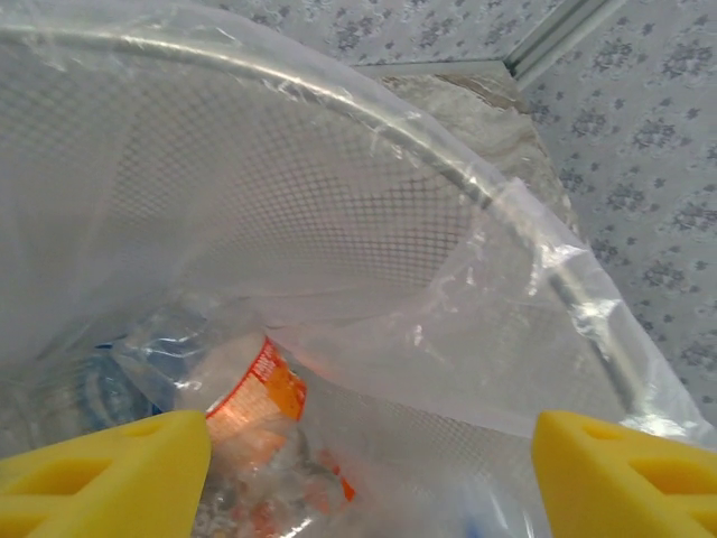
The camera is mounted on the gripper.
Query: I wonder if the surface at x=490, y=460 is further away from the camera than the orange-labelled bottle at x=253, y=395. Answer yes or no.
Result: no
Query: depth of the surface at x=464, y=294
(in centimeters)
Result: Depth: 12.6 cm.
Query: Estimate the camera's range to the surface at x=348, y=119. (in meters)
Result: I'd estimate 0.107 m.
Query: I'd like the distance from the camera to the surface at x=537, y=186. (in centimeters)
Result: 57.0 cm from the camera.
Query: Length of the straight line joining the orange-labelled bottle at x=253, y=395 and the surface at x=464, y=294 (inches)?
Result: Estimated: 5.1 in.
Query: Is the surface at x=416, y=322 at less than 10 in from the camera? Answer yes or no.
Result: yes
